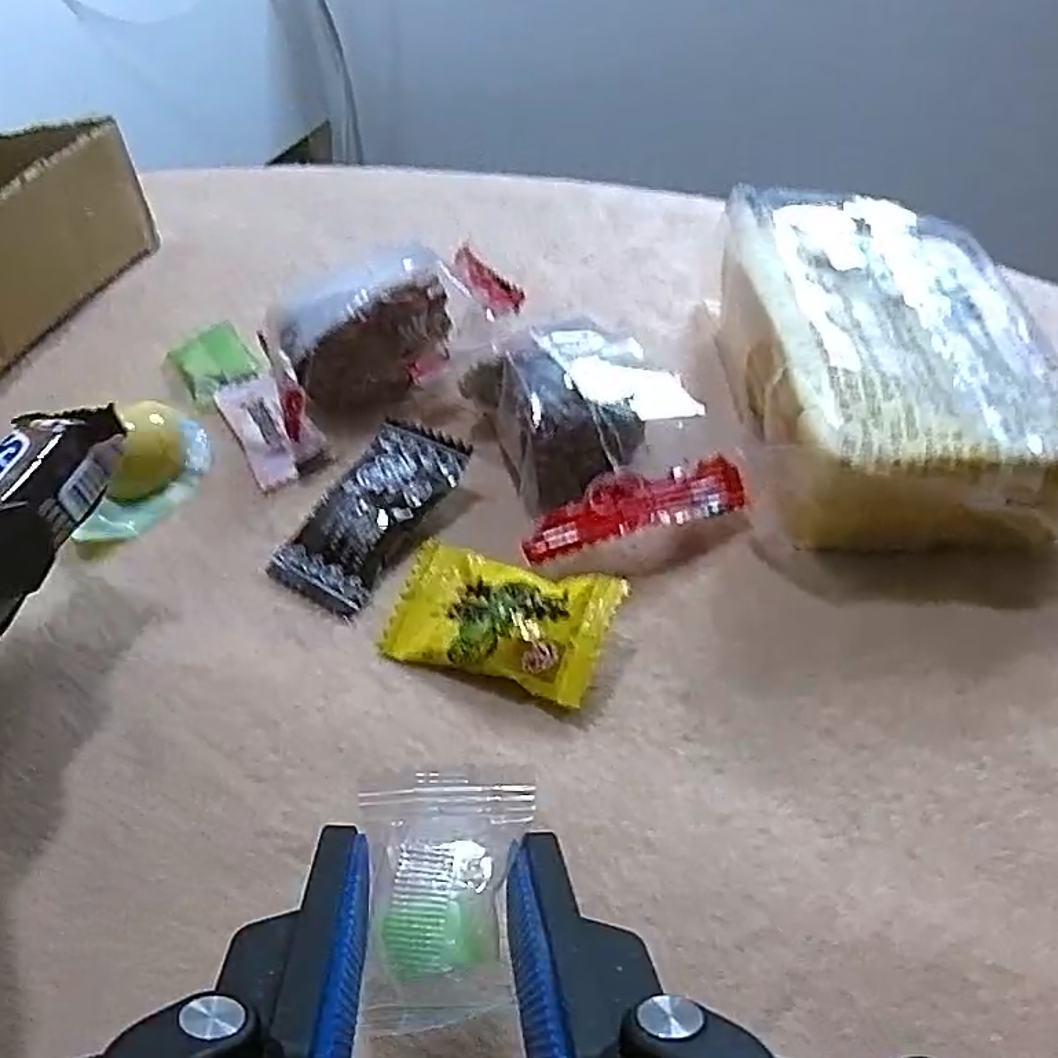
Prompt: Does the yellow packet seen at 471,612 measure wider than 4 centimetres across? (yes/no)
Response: no

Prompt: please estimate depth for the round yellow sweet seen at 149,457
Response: I'd estimate 22.5 centimetres.

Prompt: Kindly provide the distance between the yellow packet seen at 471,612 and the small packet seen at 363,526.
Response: I get 3.7 centimetres.

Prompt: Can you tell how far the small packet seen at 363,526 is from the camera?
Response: Maybe 19.6 centimetres.

